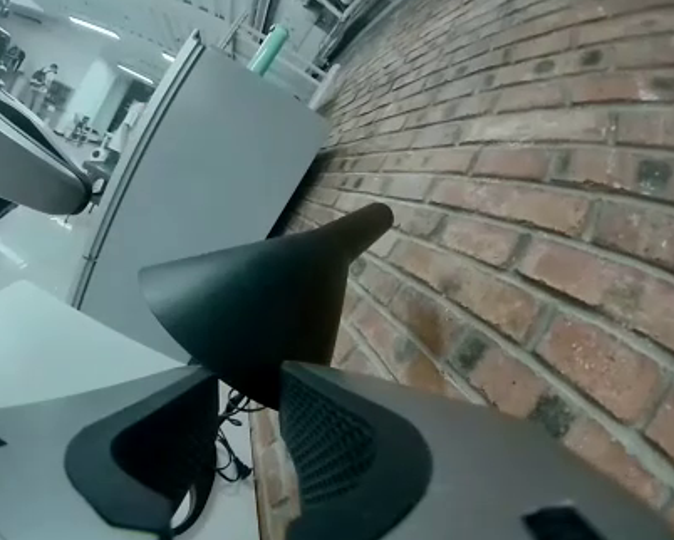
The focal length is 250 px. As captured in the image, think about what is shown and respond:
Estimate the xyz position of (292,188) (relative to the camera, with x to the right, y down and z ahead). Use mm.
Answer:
(-136, -262, 785)

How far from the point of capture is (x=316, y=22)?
135.1 cm

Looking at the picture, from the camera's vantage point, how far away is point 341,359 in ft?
1.358

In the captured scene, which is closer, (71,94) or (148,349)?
(148,349)

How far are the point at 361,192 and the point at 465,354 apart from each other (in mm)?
432

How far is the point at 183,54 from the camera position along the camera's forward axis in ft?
1.586

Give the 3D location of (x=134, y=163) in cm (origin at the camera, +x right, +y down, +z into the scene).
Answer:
(-58.6, -31.4, 54.8)

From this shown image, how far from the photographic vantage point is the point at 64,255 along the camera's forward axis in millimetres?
1864

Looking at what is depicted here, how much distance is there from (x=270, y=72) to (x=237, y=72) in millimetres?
789

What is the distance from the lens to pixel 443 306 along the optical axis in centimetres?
32.4

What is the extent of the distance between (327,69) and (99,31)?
4.256 meters

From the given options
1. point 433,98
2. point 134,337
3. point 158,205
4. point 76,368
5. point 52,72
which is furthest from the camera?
point 52,72

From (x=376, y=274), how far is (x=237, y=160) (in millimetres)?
548

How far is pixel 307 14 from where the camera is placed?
50.70 inches

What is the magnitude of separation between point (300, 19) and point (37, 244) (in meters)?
3.720

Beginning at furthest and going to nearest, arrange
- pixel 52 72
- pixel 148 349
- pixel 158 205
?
1. pixel 52 72
2. pixel 158 205
3. pixel 148 349

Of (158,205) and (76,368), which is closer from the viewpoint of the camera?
(76,368)

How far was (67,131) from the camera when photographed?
241.9 centimetres

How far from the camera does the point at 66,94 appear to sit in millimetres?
2117

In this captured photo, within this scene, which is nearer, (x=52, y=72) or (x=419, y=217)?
(x=419, y=217)

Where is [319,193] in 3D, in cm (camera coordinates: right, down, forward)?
(-5.0, -24.5, 80.2)

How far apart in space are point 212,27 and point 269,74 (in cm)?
212.0

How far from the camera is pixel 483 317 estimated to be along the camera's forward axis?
10.91 inches
